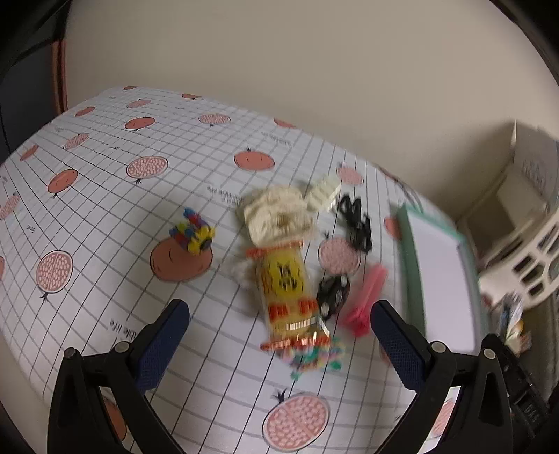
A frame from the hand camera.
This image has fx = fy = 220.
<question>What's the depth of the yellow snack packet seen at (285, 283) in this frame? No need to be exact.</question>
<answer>It's 19 cm away.</answer>
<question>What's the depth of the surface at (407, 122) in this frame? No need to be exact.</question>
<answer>It's 40 cm away.</answer>
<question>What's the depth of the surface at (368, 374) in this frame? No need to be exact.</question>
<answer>It's 21 cm away.</answer>
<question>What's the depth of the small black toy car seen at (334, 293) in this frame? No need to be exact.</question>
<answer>It's 23 cm away.</answer>
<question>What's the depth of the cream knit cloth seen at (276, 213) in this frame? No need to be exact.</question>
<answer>It's 26 cm away.</answer>
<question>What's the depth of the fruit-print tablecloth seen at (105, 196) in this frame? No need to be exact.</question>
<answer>It's 25 cm away.</answer>
